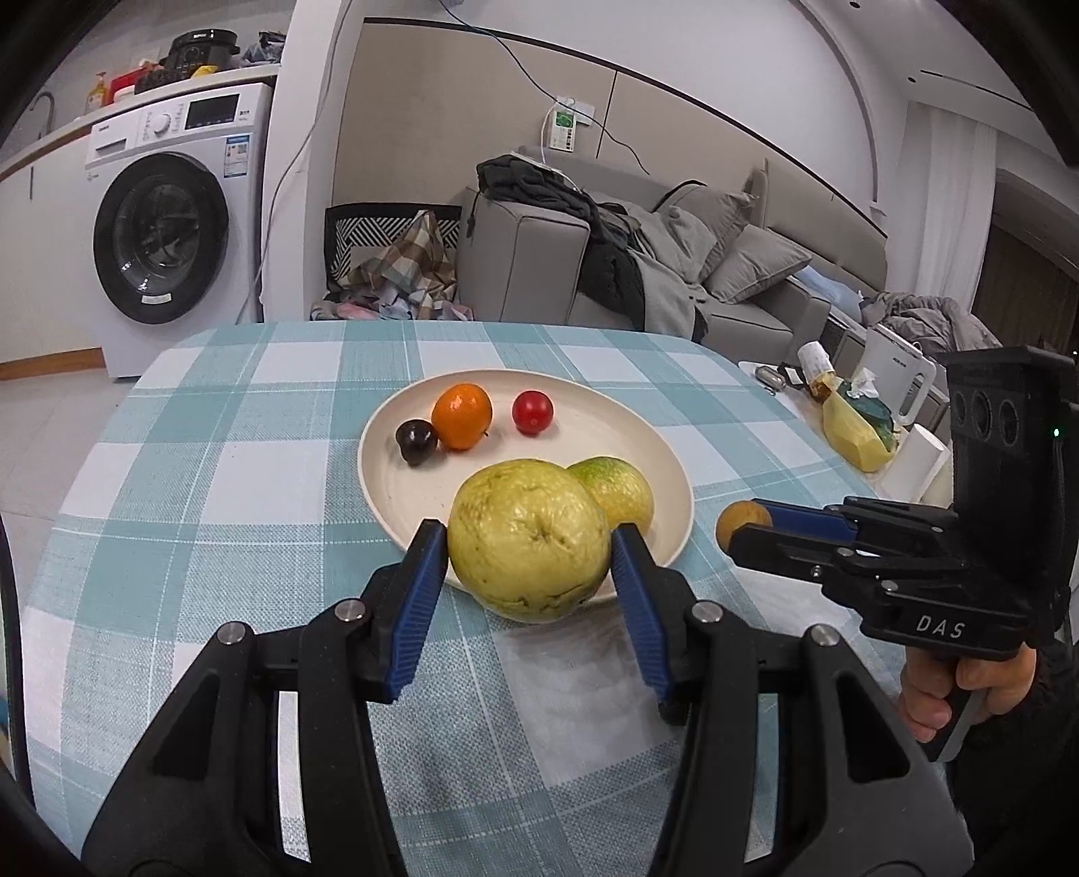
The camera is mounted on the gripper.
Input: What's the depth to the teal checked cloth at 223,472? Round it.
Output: Roughly 20cm.
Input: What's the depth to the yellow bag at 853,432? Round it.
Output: Roughly 53cm.
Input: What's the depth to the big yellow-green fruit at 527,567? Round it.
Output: Roughly 10cm.
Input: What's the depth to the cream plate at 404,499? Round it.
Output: Roughly 22cm.
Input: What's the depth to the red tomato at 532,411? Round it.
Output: Roughly 28cm.
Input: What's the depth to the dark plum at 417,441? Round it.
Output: Roughly 23cm.
